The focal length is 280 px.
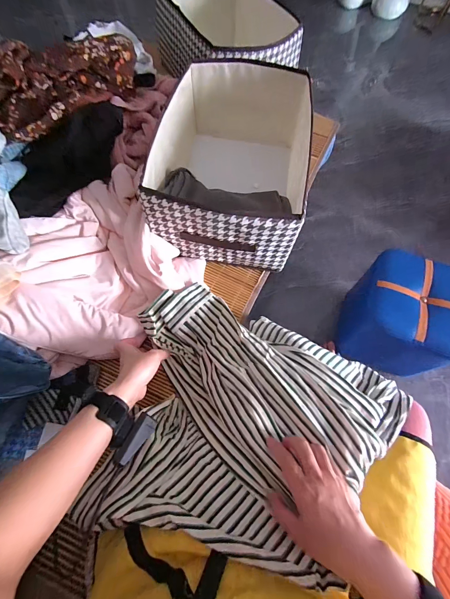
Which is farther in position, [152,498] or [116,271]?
[116,271]

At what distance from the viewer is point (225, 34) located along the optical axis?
3.200ft

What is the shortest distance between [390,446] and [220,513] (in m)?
0.27

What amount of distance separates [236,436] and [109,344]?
292mm

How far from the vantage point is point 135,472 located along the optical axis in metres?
0.40

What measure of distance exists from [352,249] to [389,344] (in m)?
0.50

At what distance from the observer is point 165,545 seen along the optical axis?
1.116 feet

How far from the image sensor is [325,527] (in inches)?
11.81

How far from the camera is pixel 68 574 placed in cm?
42.5

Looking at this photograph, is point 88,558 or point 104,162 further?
point 104,162

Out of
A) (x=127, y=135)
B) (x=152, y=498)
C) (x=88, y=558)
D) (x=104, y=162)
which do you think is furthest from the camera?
(x=127, y=135)

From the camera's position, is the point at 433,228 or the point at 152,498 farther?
the point at 433,228

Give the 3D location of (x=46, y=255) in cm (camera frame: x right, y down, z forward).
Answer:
(-32.3, -8.0, 50.6)

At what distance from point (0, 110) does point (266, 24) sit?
85.6 cm

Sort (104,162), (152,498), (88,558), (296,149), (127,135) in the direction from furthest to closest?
(296,149), (127,135), (104,162), (88,558), (152,498)

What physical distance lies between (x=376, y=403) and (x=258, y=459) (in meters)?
0.21

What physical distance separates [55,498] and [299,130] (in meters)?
0.85

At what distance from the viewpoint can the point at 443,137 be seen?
1345 mm

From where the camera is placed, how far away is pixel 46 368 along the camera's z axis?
17.09 inches

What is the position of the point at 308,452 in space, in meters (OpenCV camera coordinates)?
(0.107, 0.197, 0.359)

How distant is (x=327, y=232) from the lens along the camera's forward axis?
3.769ft

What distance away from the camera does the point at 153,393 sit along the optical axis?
0.52 m

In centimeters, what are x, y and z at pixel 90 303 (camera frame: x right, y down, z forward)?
(-25.1, 0.7, 52.3)
